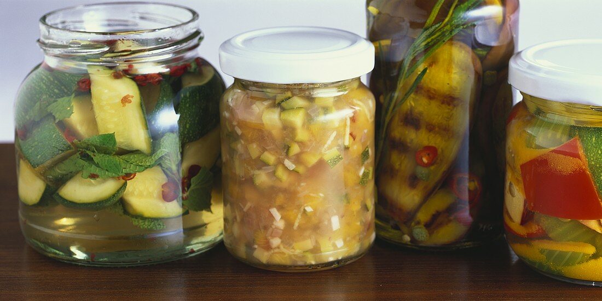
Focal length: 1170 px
distance camera the jar with white lid at (x=297, y=148)
No need to be exact. Use a full sentence. From the lens, the jar with white lid at (x=297, y=148) is about 21 inches away.
distance camera the cucumber slice at (x=119, y=109)
No need to be exact. Use a full sentence. From the lens, the cucumber slice at (x=119, y=109) is about 21 inches away.
distance camera the spot at (x=145, y=144)
No need to be exact. Use a full sentence. From the lens, the spot at (x=145, y=144) is about 21 inches away.
distance camera the spot at (x=329, y=254)
No need to be exact. Use a full sentence. From the lens, the spot at (x=329, y=254) is about 21 inches away.
distance camera the white metal lid at (x=296, y=55)
No need to be exact. Use a full sentence. From the lens, the white metal lid at (x=296, y=55) is about 20 inches away.
distance camera the spot at (x=33, y=97)
No need to be exact. Use a full sentence. From the lens, the spot at (x=33, y=97) is about 22 inches away.
what is distance of the spot at (x=38, y=238) to the camera
No need to be exact. Use a full sentence. Seen from the camera, the spot at (x=38, y=238) lies at a depth of 22 inches.
